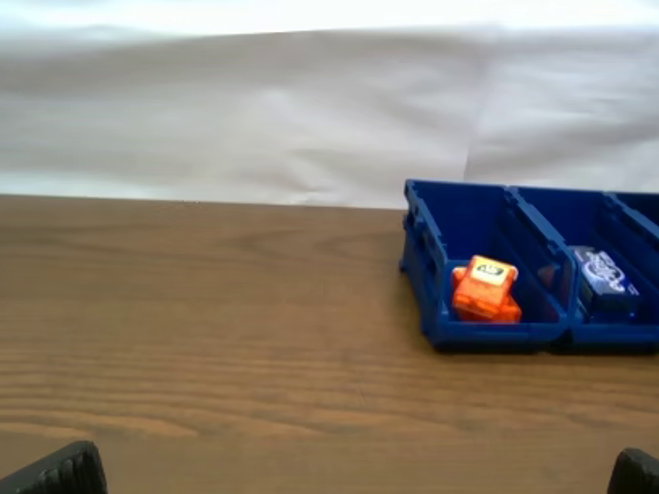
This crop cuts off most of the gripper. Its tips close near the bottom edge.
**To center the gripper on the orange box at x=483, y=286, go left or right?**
right

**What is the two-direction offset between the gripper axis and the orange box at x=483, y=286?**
right 0.087 meters, down 0.107 meters

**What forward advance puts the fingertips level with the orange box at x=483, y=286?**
0.295 meters

